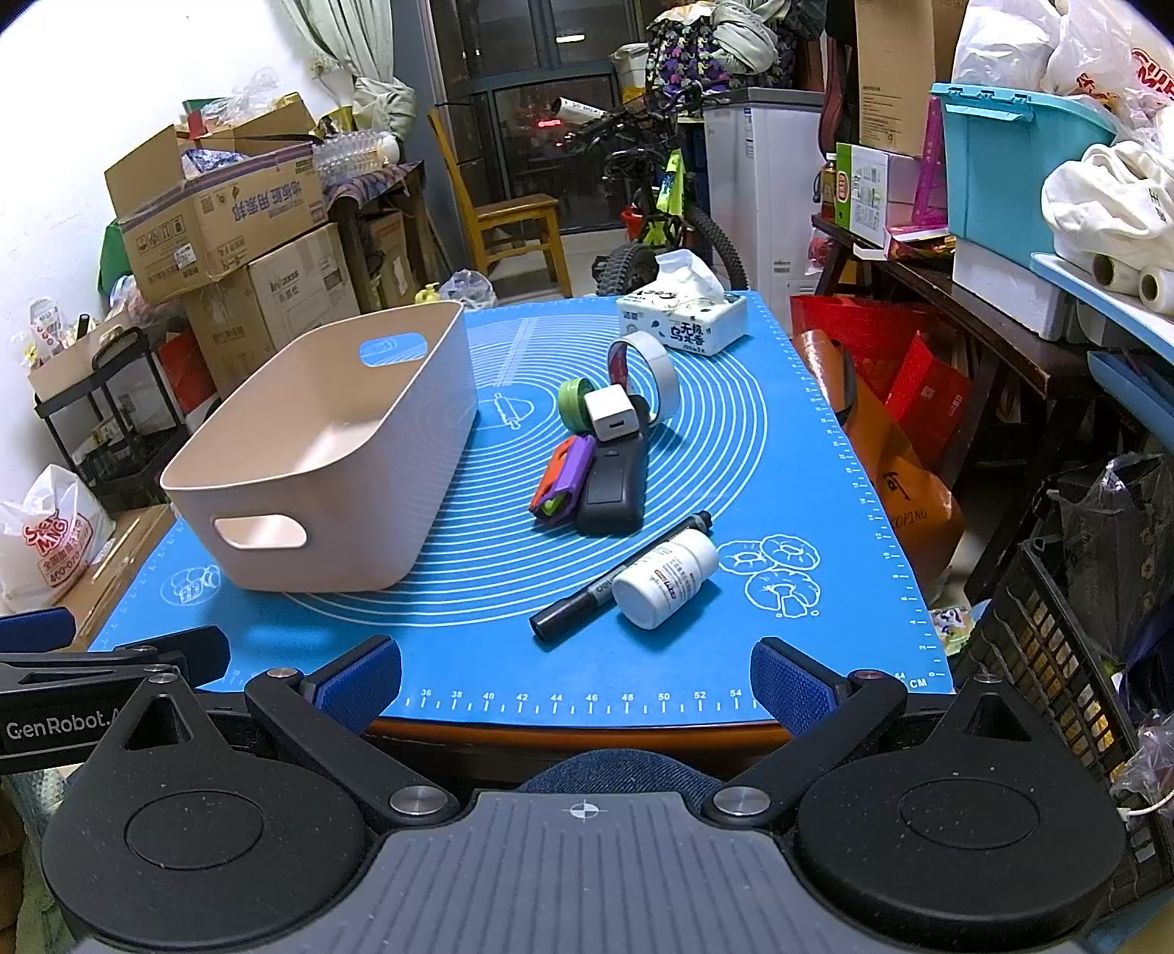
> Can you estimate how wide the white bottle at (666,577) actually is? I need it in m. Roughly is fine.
0.04
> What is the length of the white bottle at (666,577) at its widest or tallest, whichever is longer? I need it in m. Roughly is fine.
0.07
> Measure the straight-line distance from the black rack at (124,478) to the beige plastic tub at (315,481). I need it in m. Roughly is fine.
1.14
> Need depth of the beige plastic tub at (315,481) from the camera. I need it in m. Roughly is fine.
0.30
